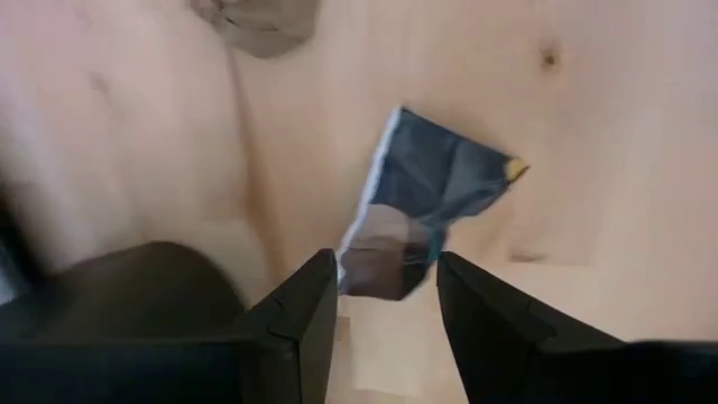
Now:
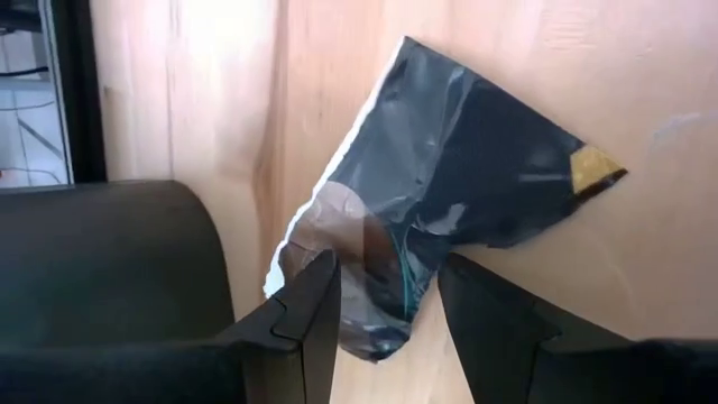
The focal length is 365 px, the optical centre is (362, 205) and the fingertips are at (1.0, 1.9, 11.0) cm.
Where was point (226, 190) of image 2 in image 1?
[217, 230]
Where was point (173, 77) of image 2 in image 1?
[124, 159]
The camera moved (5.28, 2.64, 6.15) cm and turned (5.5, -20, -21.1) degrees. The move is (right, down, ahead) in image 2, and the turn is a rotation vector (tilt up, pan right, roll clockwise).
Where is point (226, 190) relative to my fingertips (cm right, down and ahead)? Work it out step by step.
Match in image 1: (217, 230)
Lens distortion: small
Corrected for the turn = (217, 230) rotated by (-5.5, 20, 21.1) degrees = (343, 234)
Parallax in x = 343 - 226 = 117 px
Pixels from centre = 343 - 362 = -19 px
Depth = (focal length × move right - pixels from centre × move ahead) / parallax = (365 × 5.28 - (-19) × 6.15) / 117 = (1927.2 - (-116.85)) / 117 = 2044.05 / 117 = 17.5 cm
Right of the camera = (x - centre x) × depth / focal length = (226 - 362) × 17.5 / 365 = -6.5 cm
Down from the camera = (y - centre y) × depth / focal length = (190 - 205) × 17.5 / 365 = -0.7 cm
From the fingertips = (right, down, depth) - fingertips = (-6.5, -0.7, 17.5) - (1.0, 1.9, 11.0) = (-7.5, -2.6, 6.5) cm
Between the fingers? no
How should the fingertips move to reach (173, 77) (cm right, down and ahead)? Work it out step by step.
Match in image 1: (124, 159)
Lens distortion: small
Corrected for the turn = (124, 159) rotated by (-5.5, 20, 21.1) degrees = (297, 148)
Parallax in x = 297 - 173 = 124 px
Pixels from centre = 297 - 362 = -65 px
Depth = (focal length × move right - pixels from centre × move ahead) / parallax = (365 × 5.28 - (-65) × 6.15) / 124 = (1927.2 - (-399.75)) / 124 = 2326.95 / 124 = 18.8 cm
Right of the camera = (x - centre x) × depth / focal length = (173 - 362) × 18.8 / 365 = -9.7 cm
Down from the camera = (y - centre y) × depth / focal length = (77 - 205) × 18.8 / 365 = -6.6 cm
From the fingertips = (right, down, depth) - fingertips = (-9.7, -6.6, 18.8) - (1.0, 1.9, 11.0) = (-10.7, -8.5, 7.8) cm
Between the fingers? no
